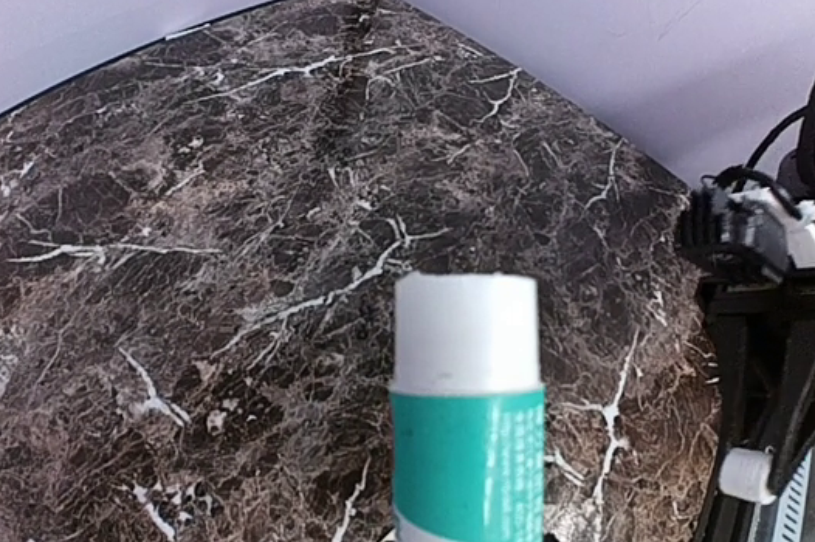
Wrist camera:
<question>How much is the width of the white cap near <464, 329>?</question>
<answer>0.8 inches or so.</answer>
